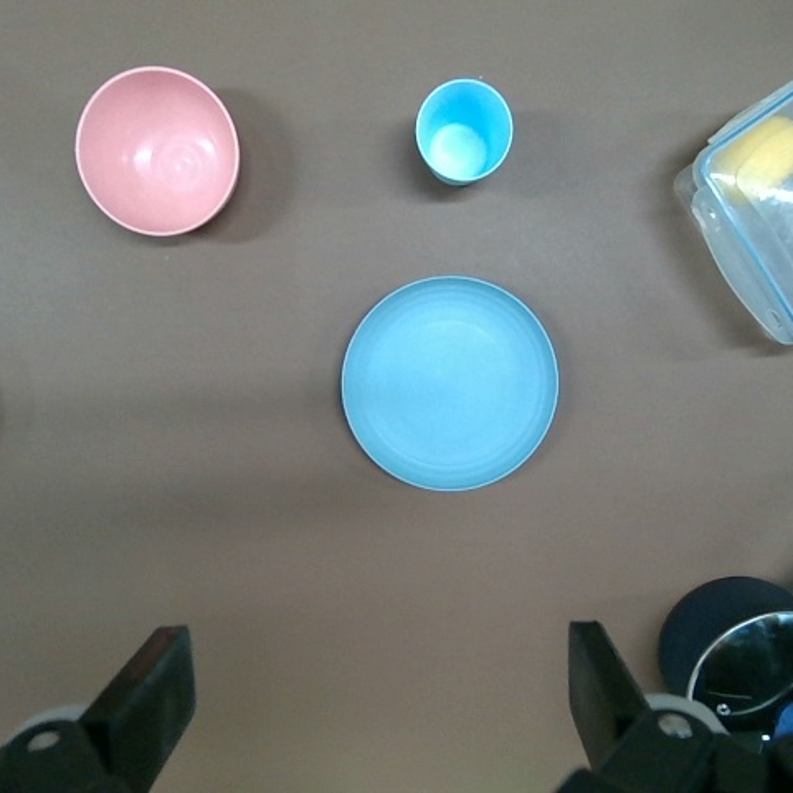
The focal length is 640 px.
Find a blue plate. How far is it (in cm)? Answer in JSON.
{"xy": [448, 380], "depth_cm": 59.9}
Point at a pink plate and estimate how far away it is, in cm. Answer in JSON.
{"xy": [159, 156], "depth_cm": 56.5}
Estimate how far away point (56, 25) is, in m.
0.555
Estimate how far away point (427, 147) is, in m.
0.541
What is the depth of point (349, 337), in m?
0.599
